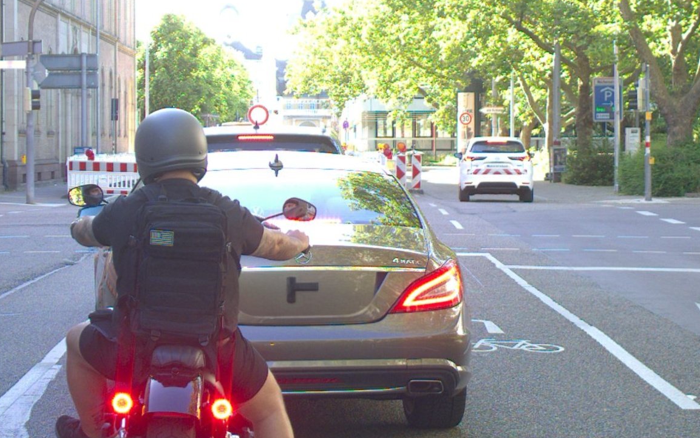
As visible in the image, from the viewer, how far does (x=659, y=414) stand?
11.7 meters

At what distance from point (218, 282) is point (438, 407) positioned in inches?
142

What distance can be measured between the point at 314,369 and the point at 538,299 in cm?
1051

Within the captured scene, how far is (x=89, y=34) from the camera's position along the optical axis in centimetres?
7377

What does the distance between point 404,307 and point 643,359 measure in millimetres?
5177

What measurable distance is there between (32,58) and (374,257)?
51953 millimetres

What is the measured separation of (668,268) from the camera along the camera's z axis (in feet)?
82.1

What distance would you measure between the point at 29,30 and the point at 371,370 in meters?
52.1

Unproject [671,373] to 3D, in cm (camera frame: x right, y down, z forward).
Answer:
(212, 101, 1378)

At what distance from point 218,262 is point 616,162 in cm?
6533

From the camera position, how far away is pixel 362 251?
9728 millimetres

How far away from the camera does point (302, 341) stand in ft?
32.0

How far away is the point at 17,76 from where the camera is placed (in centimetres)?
5986

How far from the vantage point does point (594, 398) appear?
12287mm

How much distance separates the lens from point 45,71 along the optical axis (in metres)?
63.5

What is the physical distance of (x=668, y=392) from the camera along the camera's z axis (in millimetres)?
12699

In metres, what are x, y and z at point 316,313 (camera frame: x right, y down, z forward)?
(-0.16, 0.44, 9.72)

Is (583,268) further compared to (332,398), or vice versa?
(583,268)

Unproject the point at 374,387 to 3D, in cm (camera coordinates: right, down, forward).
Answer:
(11, 77, 963)
